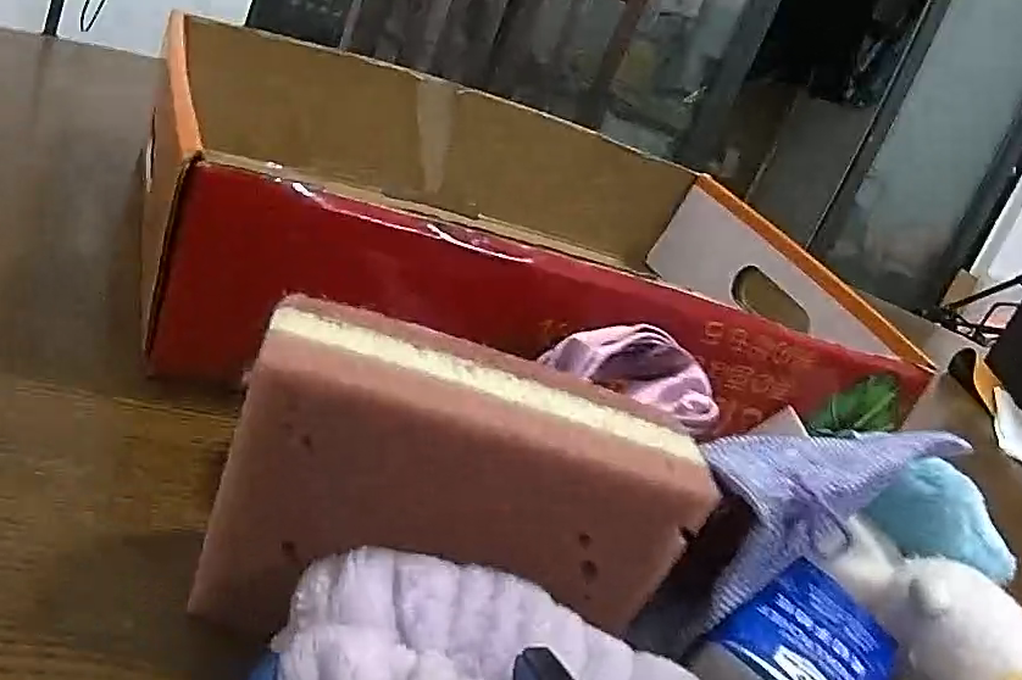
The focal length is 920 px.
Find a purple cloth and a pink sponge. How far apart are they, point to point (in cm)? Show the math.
Purple cloth: at (639, 360), depth ~ 25.7 cm
Pink sponge: at (376, 432), depth ~ 17.2 cm
Offset in the image plane ~ 7.7 cm
Depth offset = 25.7 - 17.2 = 8.5 cm
Straight-line distance = sqrt(offset in the image plane**2 + depth offset**2) = sqrt(7.7**2 + 8.5**2) = 11.5 cm
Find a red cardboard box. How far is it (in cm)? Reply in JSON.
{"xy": [525, 217], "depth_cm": 50.7}
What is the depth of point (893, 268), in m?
2.557
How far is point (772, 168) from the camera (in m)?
3.341
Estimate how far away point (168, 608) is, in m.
0.201
